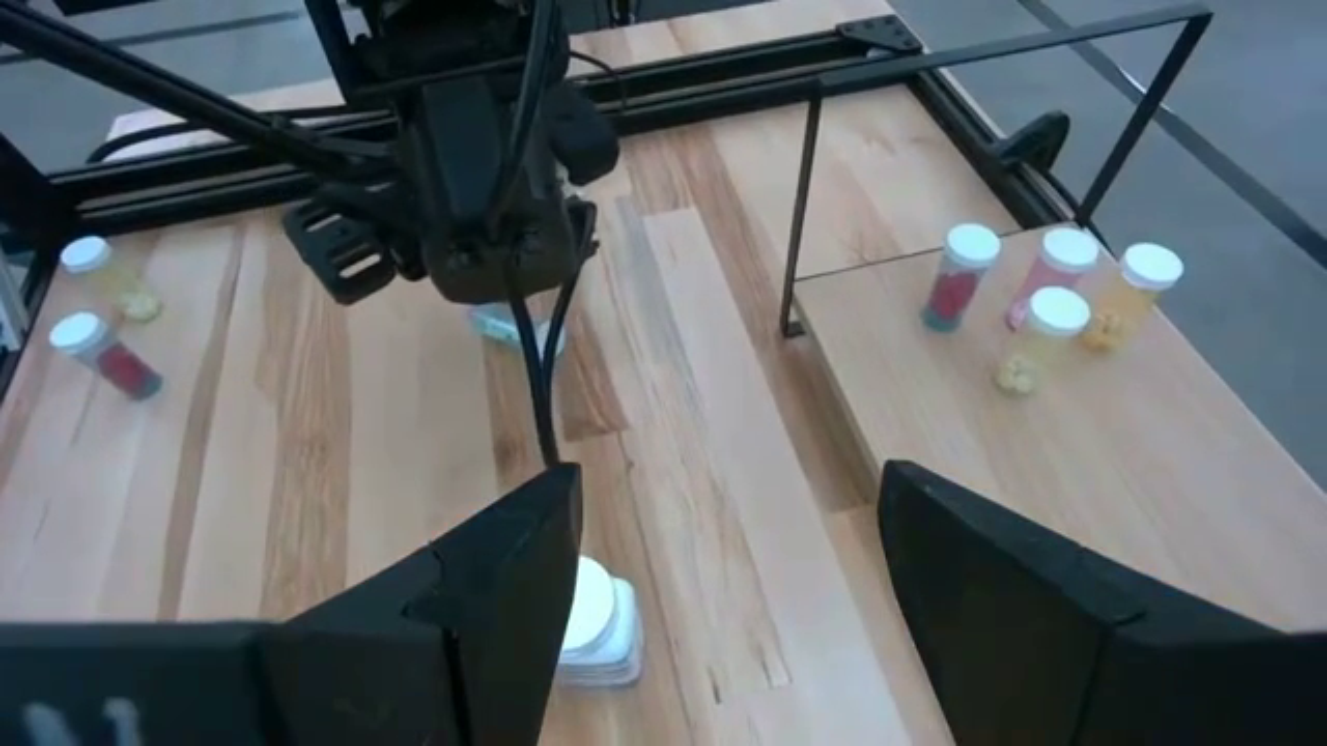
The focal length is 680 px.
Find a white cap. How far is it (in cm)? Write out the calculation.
Pixel: (1058, 307)
Edge pixels: (1028, 306), (1089, 318)
Span in the image = sqrt((1089 - 1028)^2 + (318 - 306)^2) = 62 px
Real span: about 2.8 cm
Distance = focal length * real span / span in the image = 680 * 2.8 / 62 = 30.7 cm
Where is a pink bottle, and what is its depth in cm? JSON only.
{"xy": [1066, 260], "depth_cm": 33.6}
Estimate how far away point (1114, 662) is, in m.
0.06
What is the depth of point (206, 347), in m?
0.47
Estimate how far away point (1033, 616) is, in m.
0.07
